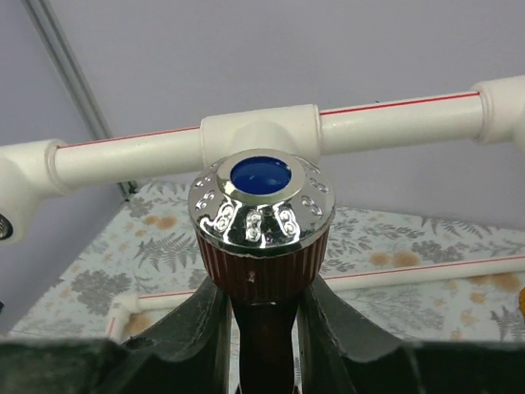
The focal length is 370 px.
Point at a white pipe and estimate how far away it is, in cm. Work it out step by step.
Pixel: (419, 121)
Edge pixels: (321, 132), (482, 113)
Size in pixels = √((482 − 321)² + (132 − 113)²) = 162 px
Physical size ≈ 7.8 cm
Distance = focal length × physical size / size in pixels = 370 × 7.8 / 162 = 17.8 cm
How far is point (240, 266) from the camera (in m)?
0.10
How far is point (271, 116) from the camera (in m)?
0.20
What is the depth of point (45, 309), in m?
0.64
